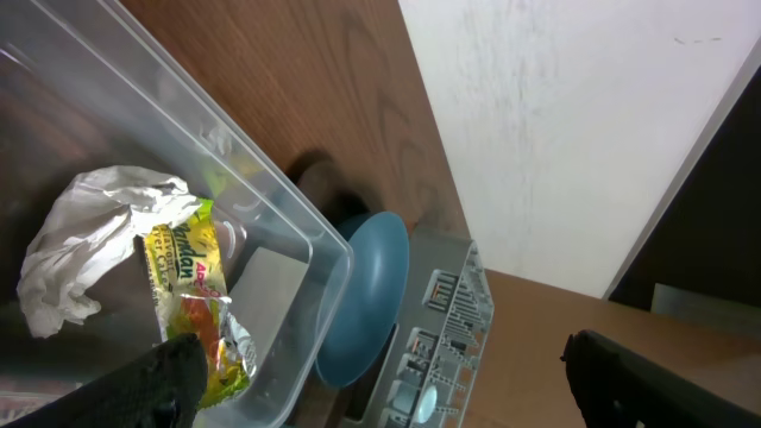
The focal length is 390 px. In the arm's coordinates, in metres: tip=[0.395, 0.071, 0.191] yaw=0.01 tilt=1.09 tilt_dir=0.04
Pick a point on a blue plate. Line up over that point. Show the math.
Blue plate: pixel (363, 297)
Going straight down, the gripper lands at: (2, 201)
Offset right in the picture ~ 0.297 m
Offset up in the picture ~ -0.241 m
Picture right, in the arm's axes = (cos(yaw), sin(yaw)) = (cos(0.01), sin(0.01)) = (1.000, 0.010)
Picture up, in the arm's axes = (-sin(yaw), cos(yaw)) = (-0.010, 1.000)
Move = offset right * picture right + offset up * picture up = 0.297 * (1.000, 0.010) + (-0.241) * (-0.010, 1.000) = (0.299, -0.238) m
Target = tip + move = (0.395, 0.071) + (0.299, -0.238) = (0.694, -0.167) m
Distance to move = sqrt(0.299**2 + (-0.238)**2) = 0.382 m
Lined up to begin with (within 0.02 m)? 0.382 >= 0.02, so no
